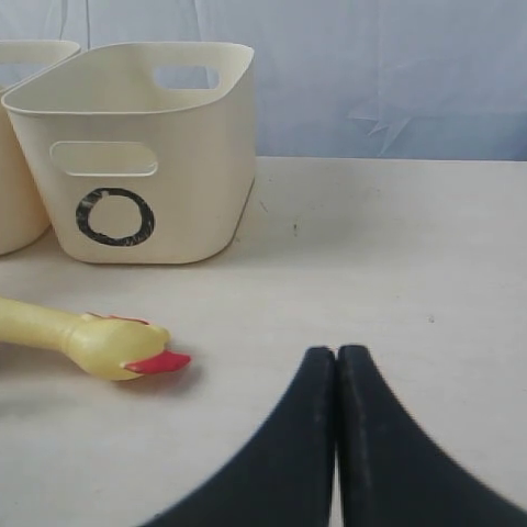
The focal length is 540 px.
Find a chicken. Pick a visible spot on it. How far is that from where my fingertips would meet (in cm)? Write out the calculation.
Where the fingertips would meet: at (333, 383), depth ≈ 12.0 cm
Chicken: at (114, 348), depth ≈ 34.9 cm
Forward = object depth - fingertip depth = 34.9 - 12.0 = 22.9 cm
Right of the fingertips ≈ -14.1 cm
Down from the fingertips ≈ 3.8 cm
Straight-line distance = √(forward² + right² + down²) = √(22.9² + (-14.1)² + 3.8²) = 27.2 cm
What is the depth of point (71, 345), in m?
0.355
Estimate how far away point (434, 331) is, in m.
0.412
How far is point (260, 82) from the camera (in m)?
0.768
